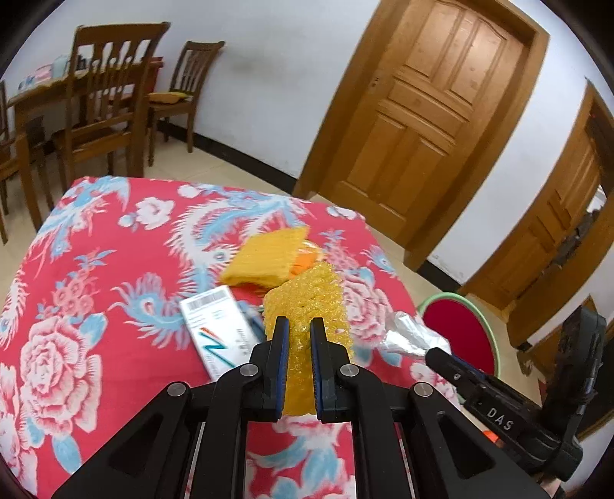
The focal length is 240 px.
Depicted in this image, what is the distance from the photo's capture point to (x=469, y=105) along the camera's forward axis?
932 mm

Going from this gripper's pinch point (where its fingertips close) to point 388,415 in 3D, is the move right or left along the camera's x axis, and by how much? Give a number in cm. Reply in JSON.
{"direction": "right", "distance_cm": 2.4}

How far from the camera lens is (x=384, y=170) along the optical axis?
142.4cm

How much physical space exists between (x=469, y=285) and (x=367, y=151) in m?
1.141

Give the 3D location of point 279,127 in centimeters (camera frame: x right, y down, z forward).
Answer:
(-14.2, -87.5, 135.0)

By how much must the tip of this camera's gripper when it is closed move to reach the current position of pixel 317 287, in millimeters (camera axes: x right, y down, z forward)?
(9, -20, 13)

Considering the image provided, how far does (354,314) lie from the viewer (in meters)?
0.285

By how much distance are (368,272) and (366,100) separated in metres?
1.388

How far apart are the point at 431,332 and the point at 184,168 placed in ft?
5.557

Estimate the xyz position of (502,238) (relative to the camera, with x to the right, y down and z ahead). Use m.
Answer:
(1.254, -0.156, 1.080)

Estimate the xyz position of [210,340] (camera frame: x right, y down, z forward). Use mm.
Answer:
(-76, 64, 179)

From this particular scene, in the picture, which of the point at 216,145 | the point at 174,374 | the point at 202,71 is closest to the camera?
the point at 174,374

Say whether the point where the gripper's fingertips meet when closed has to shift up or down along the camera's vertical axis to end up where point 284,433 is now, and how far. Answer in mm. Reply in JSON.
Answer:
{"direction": "down", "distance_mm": 109}

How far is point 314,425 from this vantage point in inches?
6.85

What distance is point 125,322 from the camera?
6.78 inches

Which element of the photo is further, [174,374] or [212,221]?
[212,221]

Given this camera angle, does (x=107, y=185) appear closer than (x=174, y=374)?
No

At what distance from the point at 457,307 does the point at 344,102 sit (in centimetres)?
121.1

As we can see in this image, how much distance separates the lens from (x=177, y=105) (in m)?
1.157

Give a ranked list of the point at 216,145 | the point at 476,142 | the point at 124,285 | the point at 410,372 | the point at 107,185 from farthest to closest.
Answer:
the point at 216,145 → the point at 476,142 → the point at 107,185 → the point at 410,372 → the point at 124,285

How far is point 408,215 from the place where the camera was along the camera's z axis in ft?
4.956

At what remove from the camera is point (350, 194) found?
1606 mm

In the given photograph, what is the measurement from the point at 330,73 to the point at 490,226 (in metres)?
1.309

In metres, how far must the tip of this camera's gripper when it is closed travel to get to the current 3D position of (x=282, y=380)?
0.057

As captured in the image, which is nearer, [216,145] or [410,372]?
[410,372]

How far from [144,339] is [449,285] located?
1703 millimetres

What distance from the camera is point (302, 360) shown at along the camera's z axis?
0.366 feet
